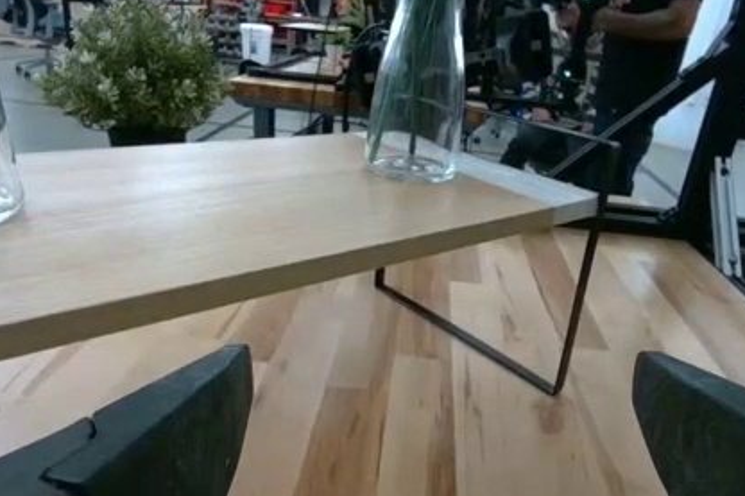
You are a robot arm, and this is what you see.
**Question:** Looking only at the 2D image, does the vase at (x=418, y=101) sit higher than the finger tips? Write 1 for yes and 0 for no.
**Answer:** 1.

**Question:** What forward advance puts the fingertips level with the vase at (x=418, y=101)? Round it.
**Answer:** About 0.26 m along the axis.

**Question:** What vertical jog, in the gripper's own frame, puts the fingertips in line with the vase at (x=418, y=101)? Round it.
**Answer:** The gripper should go 0.04 m up.

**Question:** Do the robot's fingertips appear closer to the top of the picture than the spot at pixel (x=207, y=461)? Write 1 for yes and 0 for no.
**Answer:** 1.

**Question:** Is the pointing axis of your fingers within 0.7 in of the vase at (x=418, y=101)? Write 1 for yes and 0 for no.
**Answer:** 0

